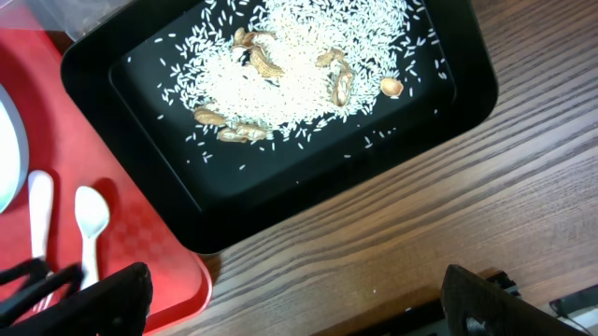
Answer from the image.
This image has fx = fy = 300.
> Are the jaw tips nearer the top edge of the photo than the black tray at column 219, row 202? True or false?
False.
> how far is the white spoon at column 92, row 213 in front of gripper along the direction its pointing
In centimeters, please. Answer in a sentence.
Along the tool axis, the white spoon at column 92, row 213 sits beyond the tool tip by 16.5 centimeters.
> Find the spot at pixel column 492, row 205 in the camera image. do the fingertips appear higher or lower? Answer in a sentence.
The fingertips are lower in the camera image.
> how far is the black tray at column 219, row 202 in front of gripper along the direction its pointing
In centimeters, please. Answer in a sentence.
Along the tool axis, the black tray at column 219, row 202 sits beyond the tool tip by 17.1 centimeters.
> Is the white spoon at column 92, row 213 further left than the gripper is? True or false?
true
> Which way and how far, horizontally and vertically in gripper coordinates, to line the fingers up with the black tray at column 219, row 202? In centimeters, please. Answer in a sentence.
The alignment correction needed for the black tray at column 219, row 202 in gripper coordinates is 7.3 centimeters to the left and 7.5 centimeters down.
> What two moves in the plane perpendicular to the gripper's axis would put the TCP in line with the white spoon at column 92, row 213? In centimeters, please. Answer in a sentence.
The in-plane displacement from the gripper axis to the white spoon at column 92, row 213 amounts to 19.2 centimeters to the left and 8.5 centimeters down.
